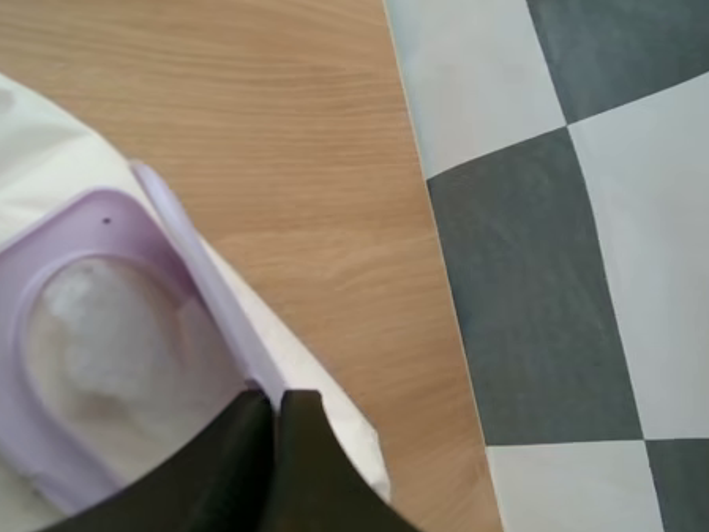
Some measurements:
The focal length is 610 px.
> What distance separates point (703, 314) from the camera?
25.1 cm.
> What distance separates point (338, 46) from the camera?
30.8 cm.
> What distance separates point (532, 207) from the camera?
30.5 cm.
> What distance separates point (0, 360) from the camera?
12.0 cm.
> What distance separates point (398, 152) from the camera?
32.2 cm.
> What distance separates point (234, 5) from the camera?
27.1 cm.
